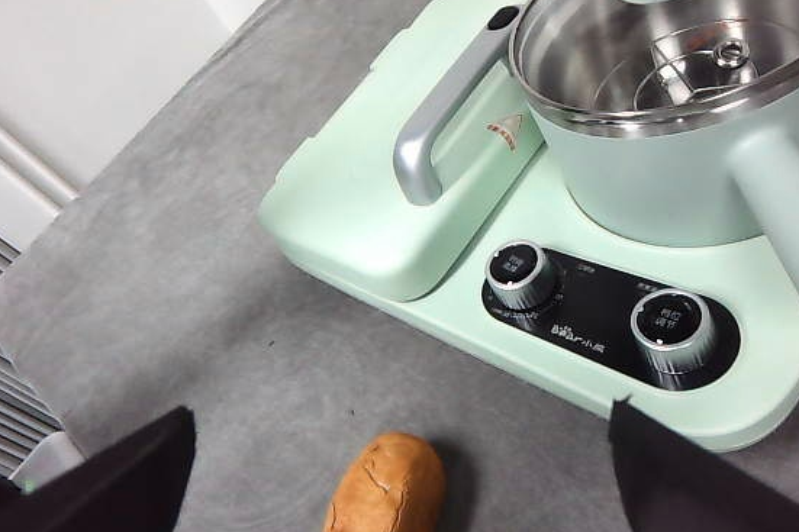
Question: If the lid at 611,67 were shoved to the right across the picture, would it head toward the middle or the edge?
Answer: the edge

Question: Does the knob at 672,321 appear somewhere other than left of the photo's centre?
Answer: yes

Question: If someone wants to set a spoon beside the lid at 611,67 on the same side as the gripper, which side, left or right, in the camera's view should they use?
Answer: left

